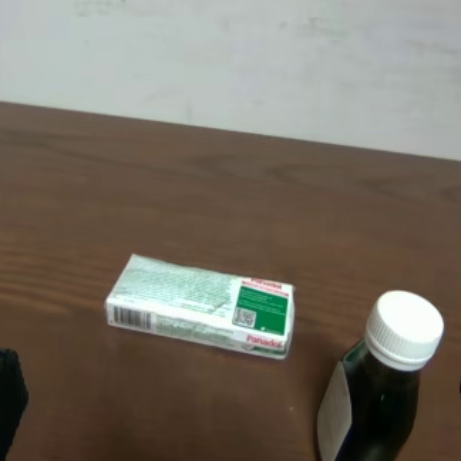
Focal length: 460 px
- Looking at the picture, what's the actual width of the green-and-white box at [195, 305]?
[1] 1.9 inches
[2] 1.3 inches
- [1] 1.9 inches
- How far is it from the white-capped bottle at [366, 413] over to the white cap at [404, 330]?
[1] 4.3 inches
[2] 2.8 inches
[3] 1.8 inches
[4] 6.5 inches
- [3] 1.8 inches
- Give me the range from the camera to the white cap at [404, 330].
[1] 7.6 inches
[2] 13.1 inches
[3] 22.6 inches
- [1] 7.6 inches
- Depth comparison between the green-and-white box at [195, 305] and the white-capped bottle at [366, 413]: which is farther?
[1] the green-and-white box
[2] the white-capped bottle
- [1] the green-and-white box
